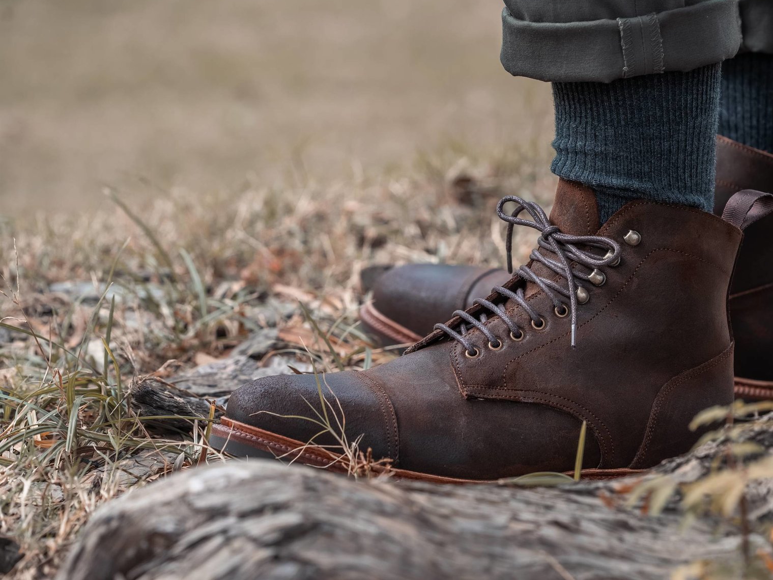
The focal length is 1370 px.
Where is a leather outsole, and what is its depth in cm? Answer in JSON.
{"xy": [743, 384], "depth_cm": 93.0}
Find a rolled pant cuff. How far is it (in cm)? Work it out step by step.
Pixel: (622, 44)
Edges: (502, 56), (738, 31)
Size in the image = sqrt((738 - 502)^2 + (56 - 31)^2) = 237 px
Real size ≈ 13.1 cm
Distance from the camera = focal length * real size / size in the image = 1370 * 13.1 / 237 = 75.7 cm
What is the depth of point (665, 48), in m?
0.749
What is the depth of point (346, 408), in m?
0.776
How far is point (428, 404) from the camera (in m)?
0.787
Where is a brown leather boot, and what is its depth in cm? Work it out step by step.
Pixel: (536, 356)
Edges: (231, 450), (772, 205)
Size in the image = sqrt((772 - 231)^2 + (450 - 205)^2) = 594 px
Real size ≈ 34.4 cm
Distance from the camera = focal length * real size / size in the image = 1370 * 34.4 / 594 = 79.3 cm
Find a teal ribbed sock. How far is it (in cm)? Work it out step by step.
Pixel: (639, 137)
Edges: (551, 143), (714, 135)
Size in the image = sqrt((714 - 551)^2 + (143 - 135)^2) = 163 px
Real size ≈ 9.4 cm
Distance from the camera = focal length * real size / size in the image = 1370 * 9.4 / 163 = 79.0 cm
